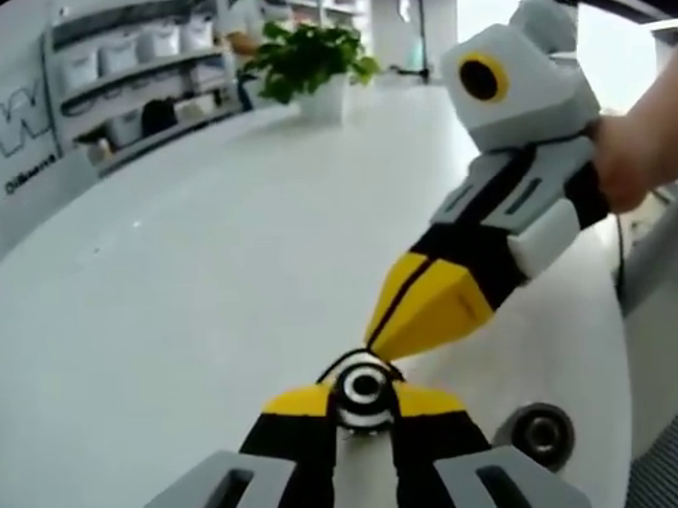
Query: What is the distance between the camera and the small metal wheel at pixel x=364, y=393?
Result: ~123 mm
Query: Depth of the spot at x=231, y=413 from the viewer?
Result: ~142 mm
Query: Farther one, the spot at x=369, y=295 or the spot at x=572, y=191?
Result: the spot at x=369, y=295
Query: In the actual world, the spot at x=496, y=217 is how far from the small metal wheel at pixel x=364, y=393?
Result: ~97 mm
Query: From the camera's point of view, which is nearer: the spot at x=496, y=217 or the spot at x=213, y=148?
Result: the spot at x=496, y=217
